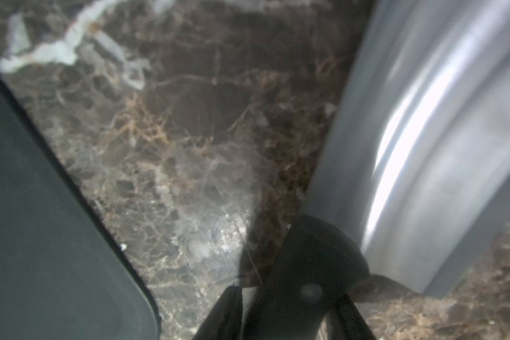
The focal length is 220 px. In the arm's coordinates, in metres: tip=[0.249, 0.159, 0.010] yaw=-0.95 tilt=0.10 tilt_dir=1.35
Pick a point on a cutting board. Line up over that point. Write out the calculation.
Cutting board: pixel (31, 223)
Where the gripper would land: (282, 282)
Offset right in the image ≈ -0.109 m
Offset up in the image ≈ 0.026 m
Image right, in the arm's axes = (cos(yaw), sin(yaw)) = (cos(-0.95), sin(-0.95)) = (0.582, -0.813)
Image up, in the arm's axes = (-sin(yaw), cos(yaw)) = (0.813, 0.582)
Move = offset right · image right + offset up · image up = -0.109 · (0.582, -0.813) + 0.026 · (0.813, 0.582) = (-0.042, 0.104) m
Goal = tip + move = (0.249, 0.159) + (-0.042, 0.104) = (0.207, 0.263) m
Length of the move = √((-0.042)² + 0.104²) = 0.112 m
Lined up to begin with (within 0.02 m)? 0.112 ≥ 0.02, so no
